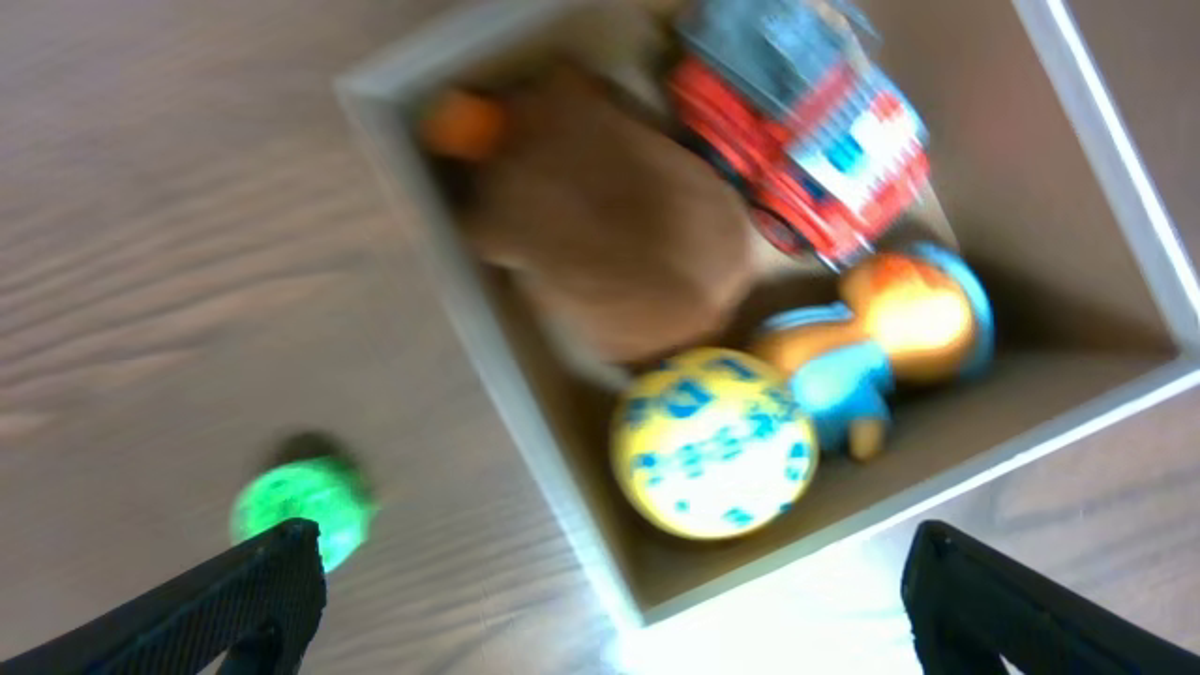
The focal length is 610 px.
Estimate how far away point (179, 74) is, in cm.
28.3
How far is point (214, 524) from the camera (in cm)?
29.5
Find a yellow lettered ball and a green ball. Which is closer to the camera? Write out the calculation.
Yellow lettered ball: pixel (715, 441), depth ≈ 18.3 cm
Green ball: pixel (310, 488), depth ≈ 26.4 cm
Depths: 18.3 < 26.4
Closer to the camera: yellow lettered ball
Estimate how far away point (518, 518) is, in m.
0.287
